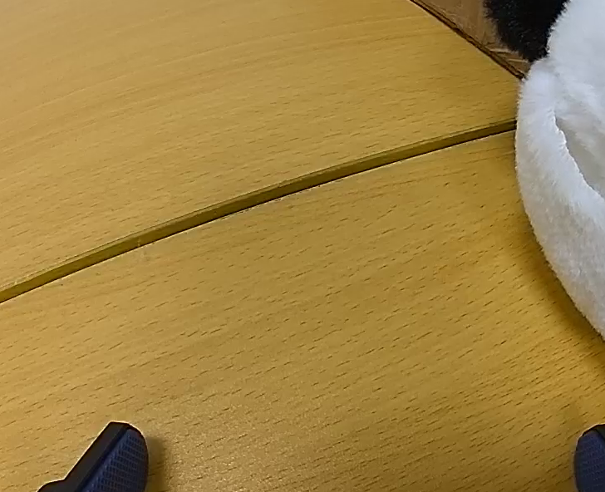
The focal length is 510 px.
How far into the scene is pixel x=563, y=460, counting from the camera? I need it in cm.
~10.7 cm.
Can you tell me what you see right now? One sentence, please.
I see a light wood-grain surface crossed by a dark seam, with a fluffy white and black plush item at the right edge and the tips of my gripper at the bottom.
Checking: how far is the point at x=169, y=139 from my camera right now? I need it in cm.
~19.3 cm.
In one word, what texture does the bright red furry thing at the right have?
Fluffy (it's white, not red)
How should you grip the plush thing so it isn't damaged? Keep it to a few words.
Gently, with a soft squeeze
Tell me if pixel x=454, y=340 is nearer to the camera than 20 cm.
Yes.
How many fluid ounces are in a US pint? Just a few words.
16 US fluid ounces
